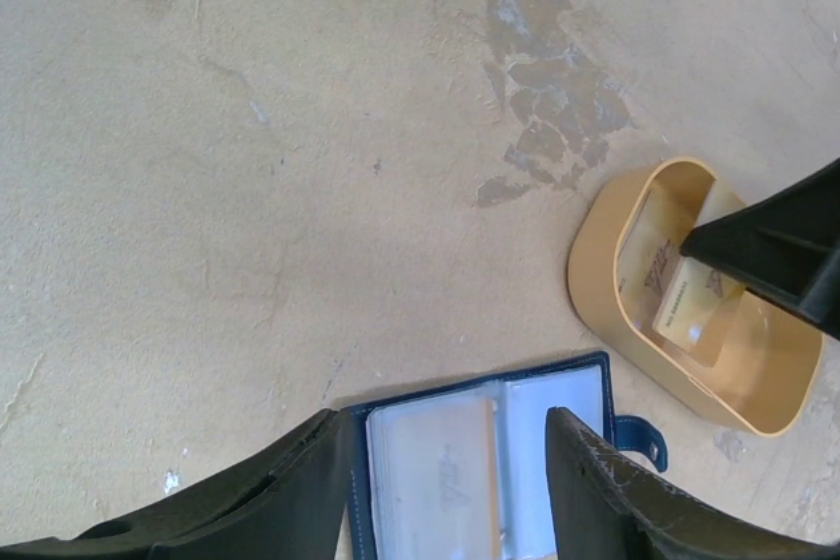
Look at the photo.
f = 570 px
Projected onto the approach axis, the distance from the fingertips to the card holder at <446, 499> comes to 4.1 cm.
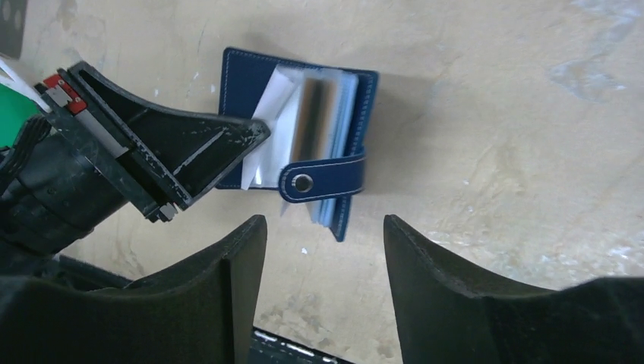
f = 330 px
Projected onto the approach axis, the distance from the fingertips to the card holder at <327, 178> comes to 3.5 cm.
